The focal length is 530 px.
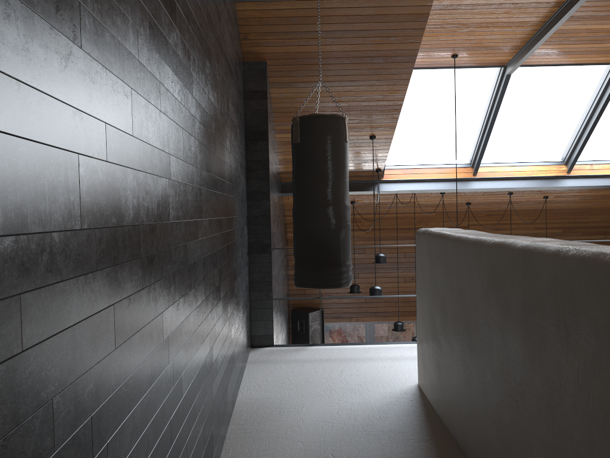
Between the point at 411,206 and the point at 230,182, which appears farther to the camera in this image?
the point at 411,206

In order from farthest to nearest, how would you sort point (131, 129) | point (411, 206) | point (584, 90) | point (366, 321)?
point (366, 321) > point (411, 206) > point (584, 90) > point (131, 129)

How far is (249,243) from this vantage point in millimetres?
4889

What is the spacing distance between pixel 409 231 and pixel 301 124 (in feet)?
19.1

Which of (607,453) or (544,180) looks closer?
(607,453)

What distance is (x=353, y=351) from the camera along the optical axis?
466 centimetres

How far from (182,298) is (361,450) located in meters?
1.45

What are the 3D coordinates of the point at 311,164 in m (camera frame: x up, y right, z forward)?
(0.45, 0.04, 3.79)

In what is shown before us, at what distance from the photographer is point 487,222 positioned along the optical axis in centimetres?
902

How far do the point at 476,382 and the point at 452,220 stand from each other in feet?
22.1

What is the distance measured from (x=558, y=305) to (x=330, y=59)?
3.72 m

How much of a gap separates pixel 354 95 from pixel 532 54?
2.12 m

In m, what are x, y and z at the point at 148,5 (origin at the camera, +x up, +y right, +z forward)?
(0.63, -0.44, 1.49)

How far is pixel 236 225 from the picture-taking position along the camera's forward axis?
379 cm

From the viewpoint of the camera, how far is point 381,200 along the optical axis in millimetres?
8000

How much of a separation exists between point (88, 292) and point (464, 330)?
6.63 feet

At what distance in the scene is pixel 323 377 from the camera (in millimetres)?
3947

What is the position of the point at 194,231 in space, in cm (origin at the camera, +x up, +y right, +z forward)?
(-1, -45, 213)

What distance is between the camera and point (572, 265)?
153cm

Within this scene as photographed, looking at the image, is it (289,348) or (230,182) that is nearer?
(230,182)

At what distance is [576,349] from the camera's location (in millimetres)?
1523

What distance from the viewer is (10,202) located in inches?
28.7

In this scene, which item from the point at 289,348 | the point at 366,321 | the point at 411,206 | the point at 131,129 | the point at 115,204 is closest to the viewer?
the point at 115,204
